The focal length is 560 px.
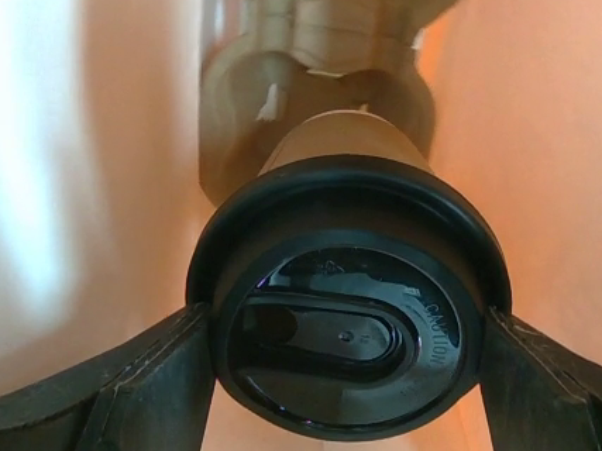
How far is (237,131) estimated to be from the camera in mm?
220

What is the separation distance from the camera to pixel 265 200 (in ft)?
0.45

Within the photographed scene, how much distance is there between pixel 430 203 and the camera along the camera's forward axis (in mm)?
132

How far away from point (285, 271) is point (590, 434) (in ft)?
0.25

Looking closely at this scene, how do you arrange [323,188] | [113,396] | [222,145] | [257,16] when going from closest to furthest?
[113,396] → [323,188] → [257,16] → [222,145]

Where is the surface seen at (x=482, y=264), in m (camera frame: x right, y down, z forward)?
(0.045, 0.010, 0.134)

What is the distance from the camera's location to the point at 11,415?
0.187 feet

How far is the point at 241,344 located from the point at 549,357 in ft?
0.25

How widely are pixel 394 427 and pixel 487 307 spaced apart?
4.1cm

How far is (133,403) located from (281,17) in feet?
0.50

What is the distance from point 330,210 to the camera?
126mm

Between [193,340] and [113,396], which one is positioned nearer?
[113,396]

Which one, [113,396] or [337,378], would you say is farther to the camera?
[337,378]

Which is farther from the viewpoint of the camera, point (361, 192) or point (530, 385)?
point (361, 192)

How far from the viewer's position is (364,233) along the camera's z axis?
0.396ft

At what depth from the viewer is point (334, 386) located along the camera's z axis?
0.14 meters

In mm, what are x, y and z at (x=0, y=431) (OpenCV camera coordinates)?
(-28, 19, 54)

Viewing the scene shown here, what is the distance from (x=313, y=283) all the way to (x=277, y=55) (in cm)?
10.8

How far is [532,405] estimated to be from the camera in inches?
3.43

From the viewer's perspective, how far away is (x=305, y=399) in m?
0.14

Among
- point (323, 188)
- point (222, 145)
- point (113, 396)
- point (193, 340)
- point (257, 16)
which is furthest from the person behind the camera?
point (222, 145)

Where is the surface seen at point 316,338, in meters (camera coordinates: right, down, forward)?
(0.004, 0.028, 0.138)

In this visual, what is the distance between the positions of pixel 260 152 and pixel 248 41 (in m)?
0.04
